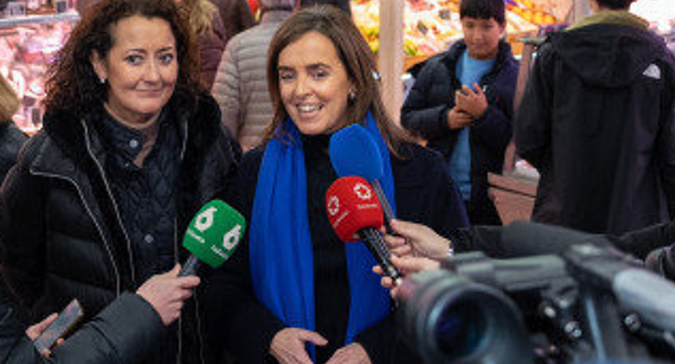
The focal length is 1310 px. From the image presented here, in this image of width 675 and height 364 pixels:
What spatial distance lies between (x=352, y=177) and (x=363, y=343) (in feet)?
1.44

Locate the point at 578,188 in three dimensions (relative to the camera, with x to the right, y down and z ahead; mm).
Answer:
(855, 22, 4724)

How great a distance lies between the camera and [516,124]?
495 cm

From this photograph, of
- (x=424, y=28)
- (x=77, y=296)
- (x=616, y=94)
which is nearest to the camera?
(x=77, y=296)

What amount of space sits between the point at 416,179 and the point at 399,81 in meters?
3.65

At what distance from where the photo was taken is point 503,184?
5299 mm

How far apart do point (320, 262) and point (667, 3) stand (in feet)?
12.7

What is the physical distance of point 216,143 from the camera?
3.10 meters

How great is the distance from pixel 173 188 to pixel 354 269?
17.8 inches

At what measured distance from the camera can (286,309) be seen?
2.93 metres

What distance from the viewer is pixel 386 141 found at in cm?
304

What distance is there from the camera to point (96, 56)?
3.06 meters

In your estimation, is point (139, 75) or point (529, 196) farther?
point (529, 196)

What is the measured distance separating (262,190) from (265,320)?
1.00 ft

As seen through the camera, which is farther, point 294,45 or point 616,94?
point 616,94

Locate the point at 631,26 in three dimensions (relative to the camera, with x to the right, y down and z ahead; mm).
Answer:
(1024, -543, 4639)

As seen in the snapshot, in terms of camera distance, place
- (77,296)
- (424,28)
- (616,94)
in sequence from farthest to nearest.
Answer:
1. (424,28)
2. (616,94)
3. (77,296)

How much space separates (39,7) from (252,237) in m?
2.98

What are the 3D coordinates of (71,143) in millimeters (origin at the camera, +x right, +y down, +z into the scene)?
(-591, -85, 2879)

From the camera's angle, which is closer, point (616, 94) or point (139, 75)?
point (139, 75)

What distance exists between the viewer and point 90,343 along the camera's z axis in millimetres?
2371

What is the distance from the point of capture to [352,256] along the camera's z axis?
2.92 meters

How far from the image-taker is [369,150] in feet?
9.30
